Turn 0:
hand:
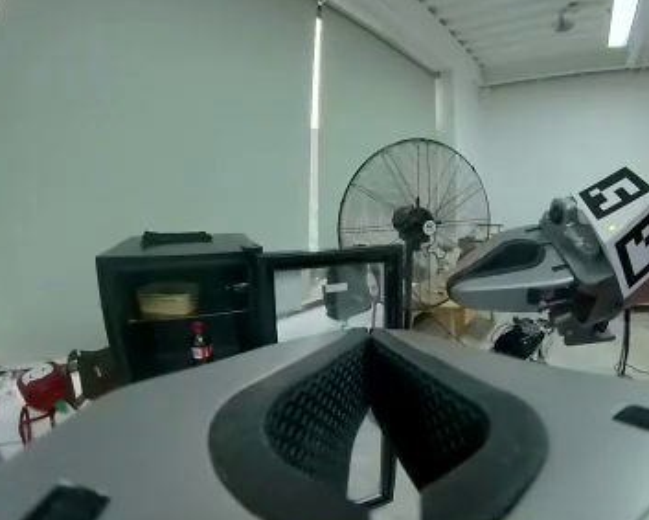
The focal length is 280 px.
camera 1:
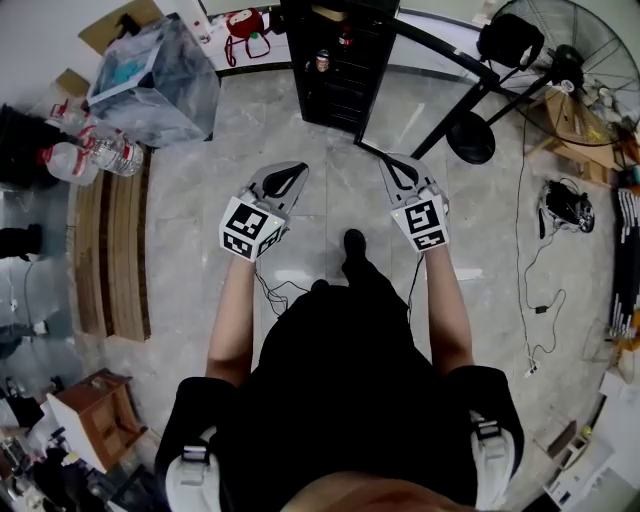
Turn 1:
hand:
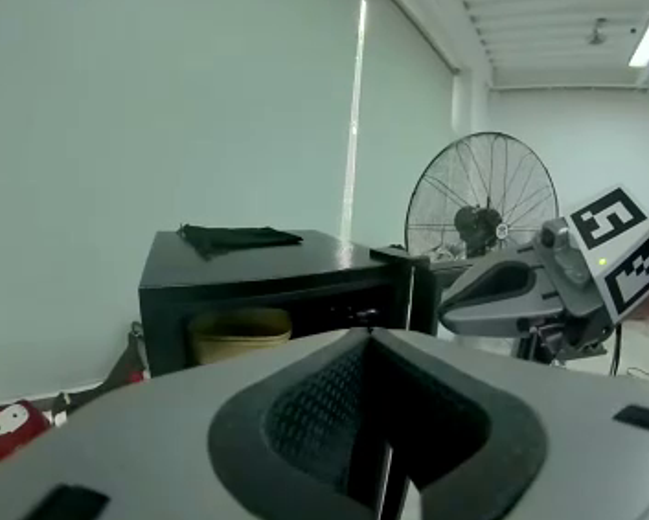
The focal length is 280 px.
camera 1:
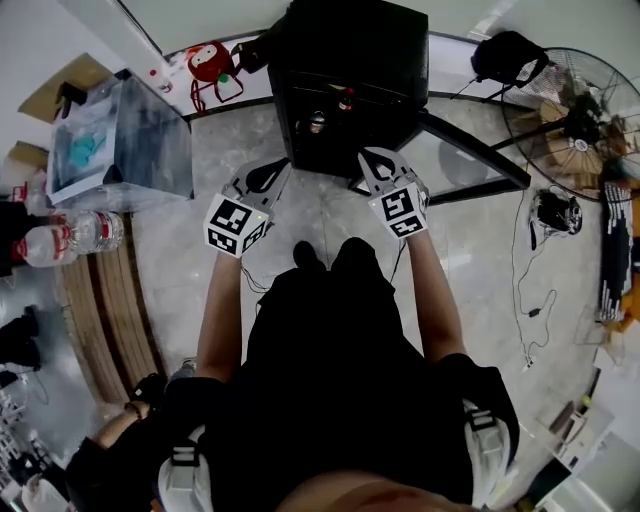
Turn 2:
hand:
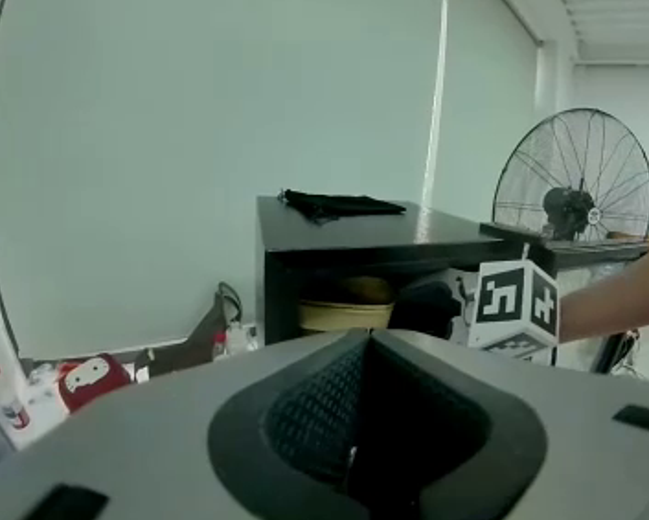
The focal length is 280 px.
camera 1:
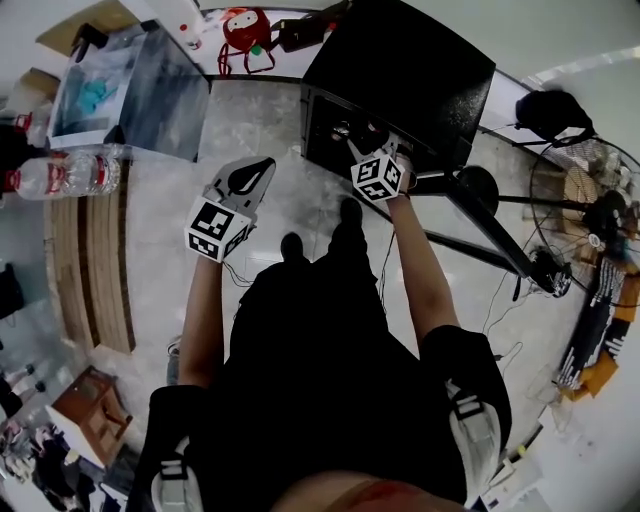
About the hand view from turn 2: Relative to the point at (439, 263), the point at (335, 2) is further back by 0.46 m.
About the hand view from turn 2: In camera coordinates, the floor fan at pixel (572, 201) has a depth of 0.83 m.
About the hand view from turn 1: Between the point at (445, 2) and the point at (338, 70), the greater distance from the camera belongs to the point at (445, 2).
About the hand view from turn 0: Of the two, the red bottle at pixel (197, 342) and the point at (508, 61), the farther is the point at (508, 61).
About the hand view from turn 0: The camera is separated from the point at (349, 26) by 1.72 m.
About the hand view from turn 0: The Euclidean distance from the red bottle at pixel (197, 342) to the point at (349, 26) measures 2.36 m.
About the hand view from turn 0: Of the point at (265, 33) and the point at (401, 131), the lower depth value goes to the point at (265, 33).
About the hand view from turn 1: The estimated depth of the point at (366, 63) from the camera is 1.41 m.
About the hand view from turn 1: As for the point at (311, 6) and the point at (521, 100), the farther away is the point at (521, 100).
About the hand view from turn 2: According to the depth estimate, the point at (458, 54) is 1.23 m from the camera.
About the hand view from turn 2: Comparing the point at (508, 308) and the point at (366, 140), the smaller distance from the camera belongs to the point at (508, 308).
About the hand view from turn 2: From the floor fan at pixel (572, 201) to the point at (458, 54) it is 1.12 m.
